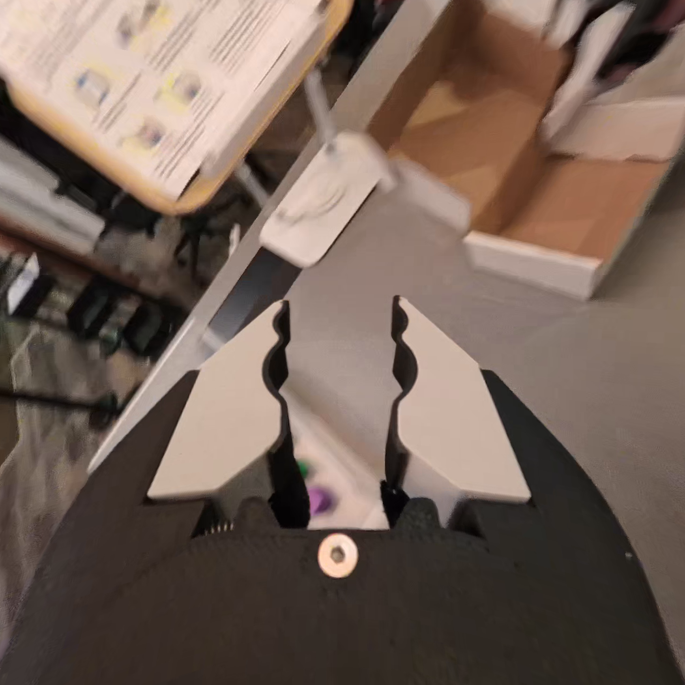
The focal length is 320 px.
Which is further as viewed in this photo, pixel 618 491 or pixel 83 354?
pixel 83 354

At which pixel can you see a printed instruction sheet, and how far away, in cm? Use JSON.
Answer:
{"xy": [126, 58], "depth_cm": 32.4}

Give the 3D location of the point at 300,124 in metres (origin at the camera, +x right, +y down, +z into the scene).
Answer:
(-0.287, -1.486, 2.129)

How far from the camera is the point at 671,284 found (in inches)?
9.77

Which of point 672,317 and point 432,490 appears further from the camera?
point 672,317

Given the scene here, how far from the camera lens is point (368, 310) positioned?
38.0 centimetres

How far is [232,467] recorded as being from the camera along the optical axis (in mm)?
67

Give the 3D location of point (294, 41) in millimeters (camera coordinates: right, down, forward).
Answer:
(-49, -313, 322)

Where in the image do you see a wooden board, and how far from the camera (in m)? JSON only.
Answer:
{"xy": [343, 9], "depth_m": 0.343}

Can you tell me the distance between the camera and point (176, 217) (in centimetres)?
255.0

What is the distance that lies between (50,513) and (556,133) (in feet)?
9.241

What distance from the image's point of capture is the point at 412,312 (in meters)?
0.119

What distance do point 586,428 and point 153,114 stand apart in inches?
19.81

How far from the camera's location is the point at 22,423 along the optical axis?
255.8cm

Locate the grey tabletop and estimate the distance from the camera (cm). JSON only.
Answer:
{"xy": [536, 366], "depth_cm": 27.5}

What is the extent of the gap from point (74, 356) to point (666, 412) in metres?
3.317

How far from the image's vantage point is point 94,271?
5.187ft

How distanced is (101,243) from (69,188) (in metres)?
1.866

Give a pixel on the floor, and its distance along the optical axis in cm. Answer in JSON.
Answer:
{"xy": [41, 450], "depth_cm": 225.6}

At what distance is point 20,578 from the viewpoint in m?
1.833
